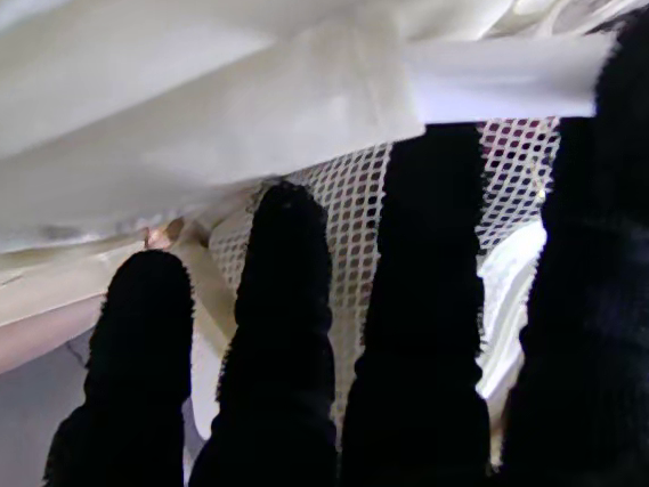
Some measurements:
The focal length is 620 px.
Give me the depth of pixel column 53, row 391.
The depth is 466 millimeters.
I need to know if pixel column 114, row 319 is closer than 70 millimeters to the camera. Reply YES or NO.
NO.
What's the range from the camera to pixel column 119, row 366?
113 millimeters or so.
Please estimate how far pixel column 457, row 103 lies from pixel column 119, row 366.
The distance is about 73 millimeters.
